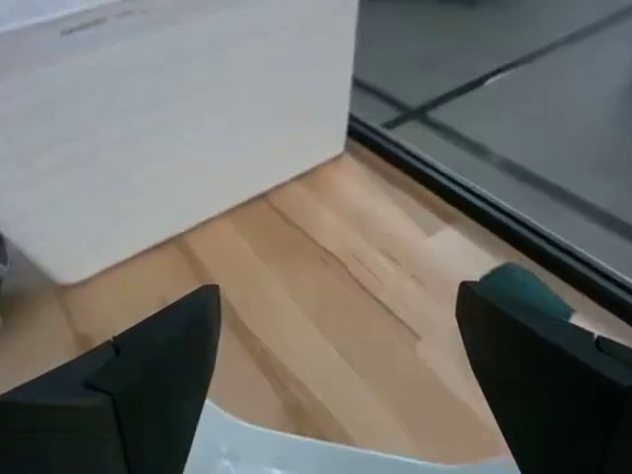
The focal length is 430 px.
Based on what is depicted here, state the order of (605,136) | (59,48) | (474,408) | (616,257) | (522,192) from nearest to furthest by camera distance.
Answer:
(59,48), (474,408), (616,257), (522,192), (605,136)

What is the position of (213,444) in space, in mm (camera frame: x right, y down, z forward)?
(-62, 125, 257)

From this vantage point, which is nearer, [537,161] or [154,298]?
[154,298]

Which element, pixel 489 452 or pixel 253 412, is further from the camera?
pixel 253 412

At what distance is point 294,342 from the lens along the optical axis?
33.3 cm

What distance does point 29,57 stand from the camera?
10.08 inches

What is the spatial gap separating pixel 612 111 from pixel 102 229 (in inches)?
102.34

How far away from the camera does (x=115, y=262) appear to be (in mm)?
400

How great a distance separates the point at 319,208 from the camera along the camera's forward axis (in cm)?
43.8

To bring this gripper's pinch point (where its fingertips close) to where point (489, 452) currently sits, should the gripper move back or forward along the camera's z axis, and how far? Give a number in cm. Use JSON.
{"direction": "forward", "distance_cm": 16.2}

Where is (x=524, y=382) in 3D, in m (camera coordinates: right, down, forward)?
(0.040, 0.028, 0.082)

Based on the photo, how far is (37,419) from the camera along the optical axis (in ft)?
0.140

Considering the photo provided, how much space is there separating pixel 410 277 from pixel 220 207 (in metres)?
0.201

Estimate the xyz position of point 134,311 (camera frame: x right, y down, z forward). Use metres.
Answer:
(-0.154, 0.063, 0.362)

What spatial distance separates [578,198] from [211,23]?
6.170ft

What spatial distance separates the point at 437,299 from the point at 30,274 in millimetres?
371

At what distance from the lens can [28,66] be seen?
258 mm

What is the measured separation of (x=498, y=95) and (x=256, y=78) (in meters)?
2.379

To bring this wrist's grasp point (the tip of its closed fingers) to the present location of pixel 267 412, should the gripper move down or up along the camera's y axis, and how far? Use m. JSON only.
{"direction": "down", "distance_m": 0.103}

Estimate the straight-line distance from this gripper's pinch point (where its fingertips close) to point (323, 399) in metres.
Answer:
0.215

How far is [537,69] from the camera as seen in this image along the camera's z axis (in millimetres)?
2580

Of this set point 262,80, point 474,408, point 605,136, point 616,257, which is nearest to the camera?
point 474,408

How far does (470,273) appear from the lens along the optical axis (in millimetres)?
369

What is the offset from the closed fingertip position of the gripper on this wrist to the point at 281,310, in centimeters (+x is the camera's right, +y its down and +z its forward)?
(-3.8, 4.1, 24.5)

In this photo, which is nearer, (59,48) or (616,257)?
(59,48)

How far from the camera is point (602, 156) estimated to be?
1.970 metres

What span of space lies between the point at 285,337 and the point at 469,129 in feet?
6.905
